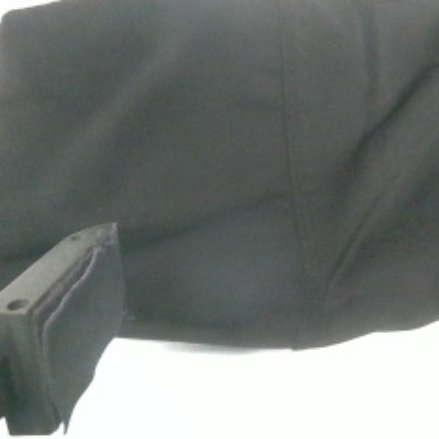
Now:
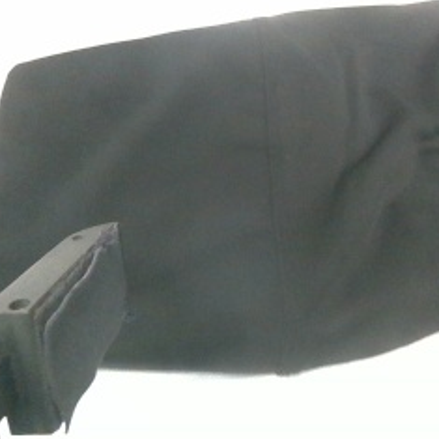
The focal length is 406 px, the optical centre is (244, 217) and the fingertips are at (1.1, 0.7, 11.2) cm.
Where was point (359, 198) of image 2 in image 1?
[381, 162]
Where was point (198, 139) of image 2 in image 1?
[209, 95]
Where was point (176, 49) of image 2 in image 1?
out of view
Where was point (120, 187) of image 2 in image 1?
[126, 145]
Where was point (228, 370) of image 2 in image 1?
[241, 343]
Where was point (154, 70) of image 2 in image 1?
[159, 20]
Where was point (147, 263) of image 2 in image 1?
[155, 222]
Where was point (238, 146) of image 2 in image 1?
[251, 104]
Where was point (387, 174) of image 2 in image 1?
[410, 138]
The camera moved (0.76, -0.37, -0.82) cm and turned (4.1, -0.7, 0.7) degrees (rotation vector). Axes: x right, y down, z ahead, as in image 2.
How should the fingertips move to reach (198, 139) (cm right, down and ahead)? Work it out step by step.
In image 1: (209, 95)
Lens distortion: small
With the camera's turn undone = (209, 95) rotated by (-4.1, 0.7, -0.7) degrees = (213, 127)
Parallax in x = 213 - 198 = 15 px
Pixels from centre = 213 - 244 = -31 px
Depth = (focal length * move right - pixels from centre * move ahead) / parallax = (406 * 0.76 - (-31) * (-0.82)) / 15 = (308.56 - 25.42) / 15 = 283.14 / 15 = 18.9 cm
Right of the camera = (x - centre x) * depth / focal length = (198 - 244) * 18.9 / 406 = -2.1 cm
Down from the camera = (y - centre y) * depth / focal length = (139 - 217) * 18.9 / 406 = -3.6 cm
From the fingertips = (right, down, depth) - fingertips = (-2.1, -3.6, 18.9) - (1.1, 0.7, 11.2) = (-3.2, -4.3, 7.7) cm
Is that point where the fingertips would close? no
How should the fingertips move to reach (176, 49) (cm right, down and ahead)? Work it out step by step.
In image 1: out of view, so can't triangulate
Estimated depth ≈ 21.2 cm
Right of the camera = (x - centre x) * depth / focal length = (176 - 244) * 21.2 / 406 = -3.6 cm
Down from the camera = (y - centre y) * depth / focal length = (49 - 217) * 21.2 / 406 = -8.8 cm
From the fingertips = (right, down, depth) - fingertips = (-3.6, -8.8, 21.2) - (1.1, 0.7, 11.2) = (-4.7, -9.5, 10.0) cm
Is that point where the fingertips would close? no
